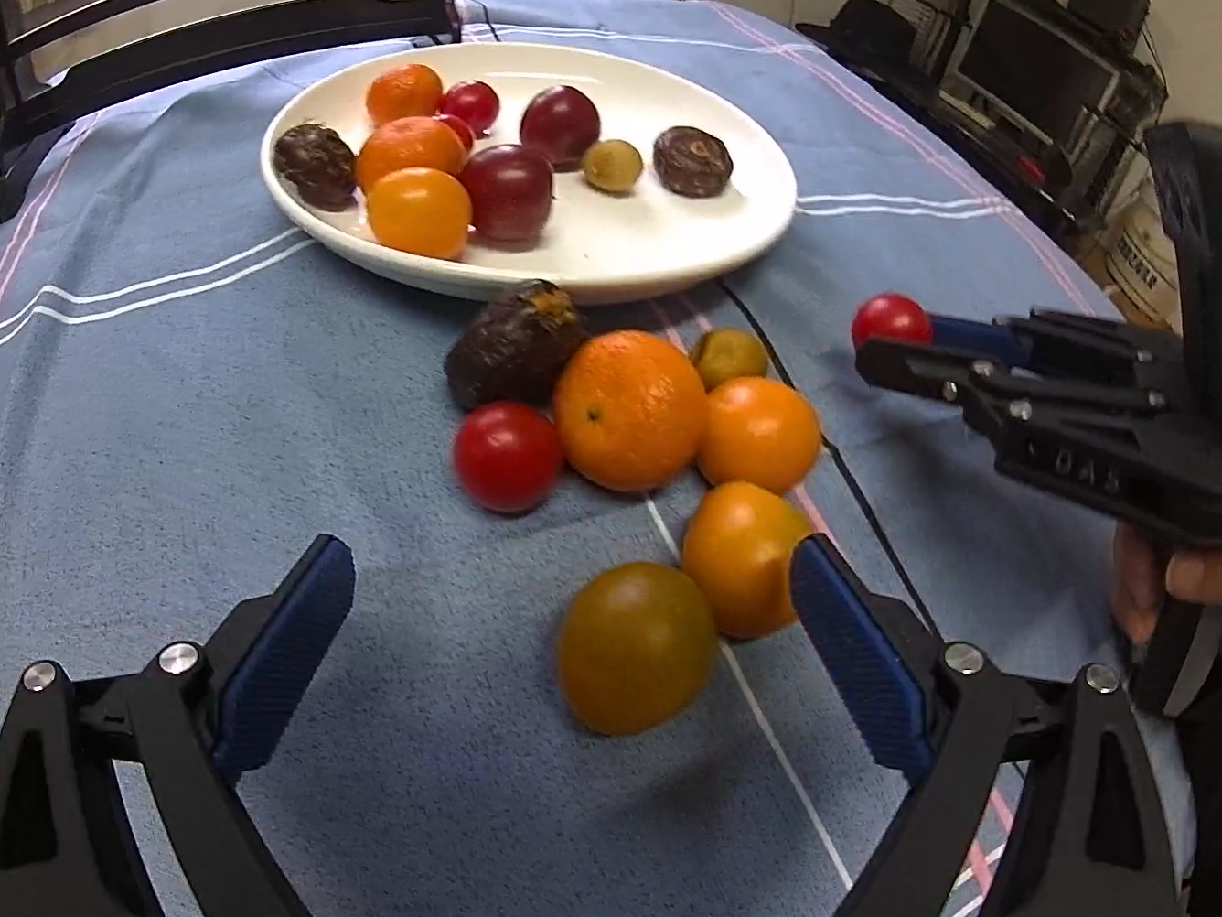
> Find the true width of the red tomato.
A: 5.3 cm
B: 2.9 cm
B
> For the dark brown fruit at <515, 344> and the orange fruit at <739, 555>, whose distance to the camera is larger?
A: the dark brown fruit
B: the orange fruit
A
> Distance from camera: which is greater, the red tomato or the greenish-orange fruit at <636, 646>?
A: the red tomato
B: the greenish-orange fruit
A
